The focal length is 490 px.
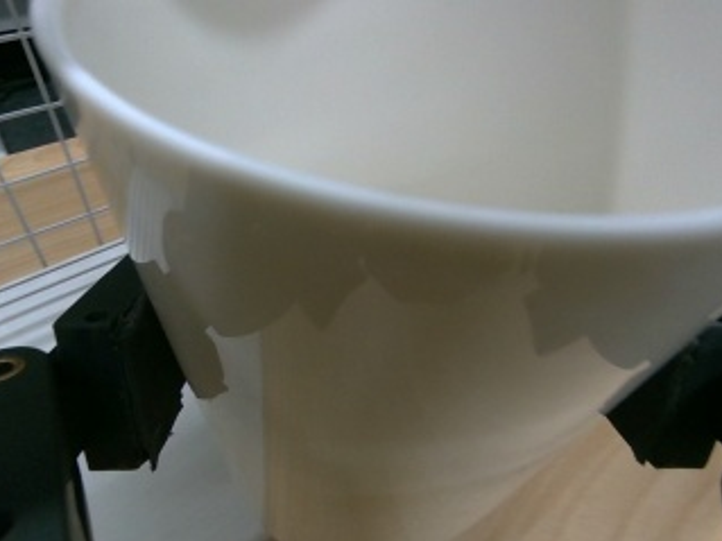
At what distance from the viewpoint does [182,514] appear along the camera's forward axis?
0.493ft

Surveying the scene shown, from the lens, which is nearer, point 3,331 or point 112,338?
point 112,338

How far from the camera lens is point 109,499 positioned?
0.152 m

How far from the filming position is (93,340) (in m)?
0.068

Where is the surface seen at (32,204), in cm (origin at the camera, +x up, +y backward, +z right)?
(3.8, -27.5, -18.9)

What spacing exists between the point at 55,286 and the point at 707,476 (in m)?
0.279

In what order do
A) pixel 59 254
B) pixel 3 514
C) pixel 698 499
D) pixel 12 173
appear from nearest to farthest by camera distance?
pixel 3 514 < pixel 698 499 < pixel 59 254 < pixel 12 173

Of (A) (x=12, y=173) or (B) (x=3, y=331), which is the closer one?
(B) (x=3, y=331)

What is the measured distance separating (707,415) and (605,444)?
0.137 meters

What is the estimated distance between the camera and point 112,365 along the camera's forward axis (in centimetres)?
6.9

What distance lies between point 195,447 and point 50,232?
16.3cm

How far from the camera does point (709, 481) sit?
0.633 ft

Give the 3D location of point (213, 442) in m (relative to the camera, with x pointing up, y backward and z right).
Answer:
(-0.060, -0.168, -0.051)

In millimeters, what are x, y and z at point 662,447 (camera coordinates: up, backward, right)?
(-29, -80, 49)

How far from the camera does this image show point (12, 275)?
9.17 inches

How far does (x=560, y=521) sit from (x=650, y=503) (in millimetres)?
38

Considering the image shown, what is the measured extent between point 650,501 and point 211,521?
15.8 centimetres

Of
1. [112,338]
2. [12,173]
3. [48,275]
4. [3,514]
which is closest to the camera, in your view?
[3,514]

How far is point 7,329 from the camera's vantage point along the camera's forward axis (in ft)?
0.630

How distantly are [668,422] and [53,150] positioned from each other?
1.198ft

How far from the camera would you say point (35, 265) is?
23.8cm

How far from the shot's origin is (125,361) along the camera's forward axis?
6.9cm

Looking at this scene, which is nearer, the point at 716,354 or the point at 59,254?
the point at 716,354
